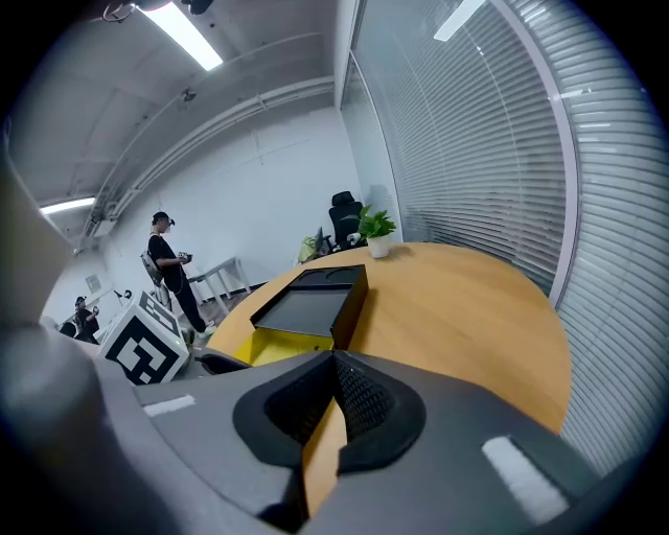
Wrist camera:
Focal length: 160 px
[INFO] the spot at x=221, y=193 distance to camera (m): 2.20
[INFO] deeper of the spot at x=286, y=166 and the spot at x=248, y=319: spot at x=286, y=166
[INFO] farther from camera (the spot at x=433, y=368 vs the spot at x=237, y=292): spot at x=237, y=292
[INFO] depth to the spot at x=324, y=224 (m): 2.45
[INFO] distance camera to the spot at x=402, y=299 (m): 0.38
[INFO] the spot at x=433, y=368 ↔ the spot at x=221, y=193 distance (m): 3.23
